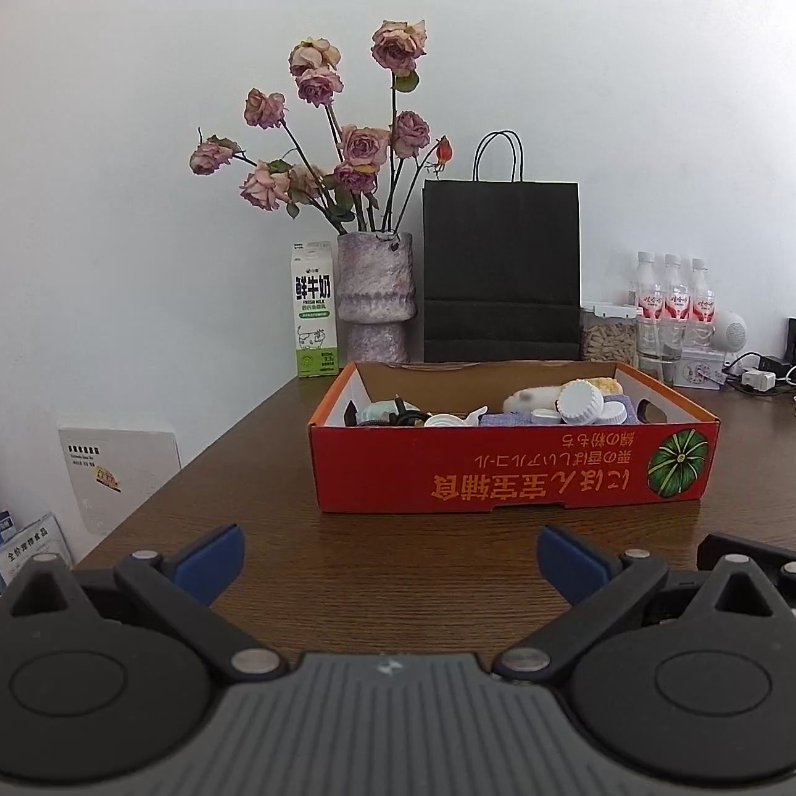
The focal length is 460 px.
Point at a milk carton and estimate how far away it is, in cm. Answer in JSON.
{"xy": [314, 309], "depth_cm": 76.2}
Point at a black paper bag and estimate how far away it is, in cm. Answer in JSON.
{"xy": [501, 272], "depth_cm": 69.5}
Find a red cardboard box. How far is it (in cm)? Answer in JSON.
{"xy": [513, 466], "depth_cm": 32.3}
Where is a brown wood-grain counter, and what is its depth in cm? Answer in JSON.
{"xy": [396, 568], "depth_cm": 28.2}
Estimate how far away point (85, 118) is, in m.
0.765
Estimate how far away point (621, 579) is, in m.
0.082
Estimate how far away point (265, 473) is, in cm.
42.6
